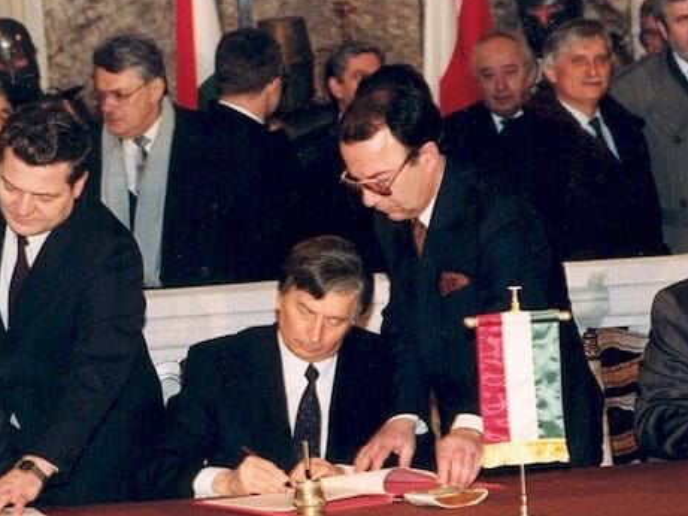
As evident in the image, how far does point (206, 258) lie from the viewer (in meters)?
7.04

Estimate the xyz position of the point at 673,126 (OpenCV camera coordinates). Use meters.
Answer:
(1.08, -0.43, 7.70)

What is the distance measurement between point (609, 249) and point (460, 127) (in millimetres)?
782

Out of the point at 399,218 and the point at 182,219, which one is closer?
the point at 399,218

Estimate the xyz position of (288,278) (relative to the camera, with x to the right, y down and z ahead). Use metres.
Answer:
(-0.13, 0.05, 5.39)

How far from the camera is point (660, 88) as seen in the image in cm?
777

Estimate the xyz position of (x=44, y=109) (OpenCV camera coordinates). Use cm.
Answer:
(-69, -34, 540)

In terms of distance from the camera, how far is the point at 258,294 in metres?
6.74

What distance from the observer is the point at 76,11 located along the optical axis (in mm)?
10748

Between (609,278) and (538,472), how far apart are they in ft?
5.11

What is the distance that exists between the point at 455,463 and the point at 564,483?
31 centimetres

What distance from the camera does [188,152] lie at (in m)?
7.05

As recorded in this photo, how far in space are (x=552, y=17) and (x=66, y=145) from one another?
14.2 feet

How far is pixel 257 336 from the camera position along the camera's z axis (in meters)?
5.57

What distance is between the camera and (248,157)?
7015 millimetres

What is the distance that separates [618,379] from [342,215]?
128cm

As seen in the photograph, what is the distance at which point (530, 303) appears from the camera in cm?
527

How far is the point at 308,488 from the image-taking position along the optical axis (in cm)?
476

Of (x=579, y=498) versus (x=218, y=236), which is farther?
(x=218, y=236)

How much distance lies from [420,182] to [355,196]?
1872 millimetres

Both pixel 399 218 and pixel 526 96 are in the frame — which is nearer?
pixel 399 218
